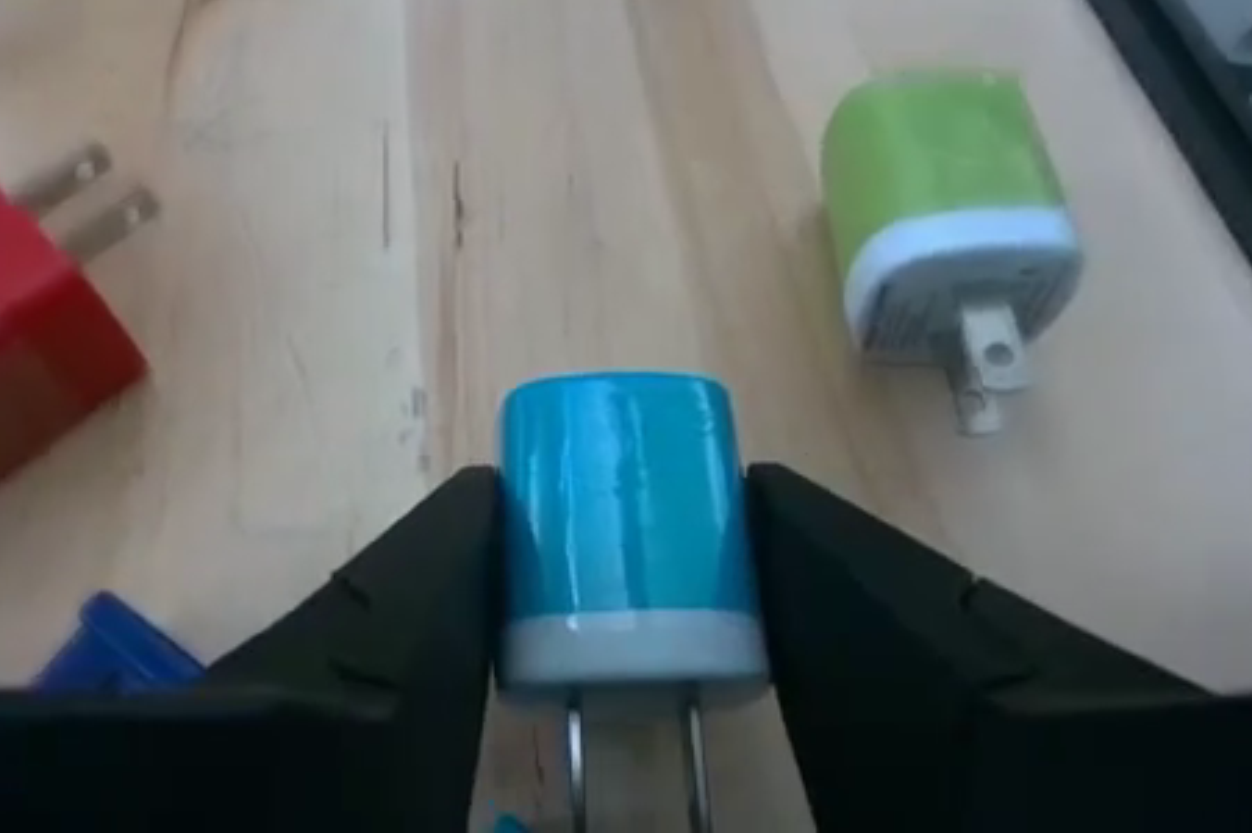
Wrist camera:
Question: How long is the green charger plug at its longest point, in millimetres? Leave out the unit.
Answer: 54

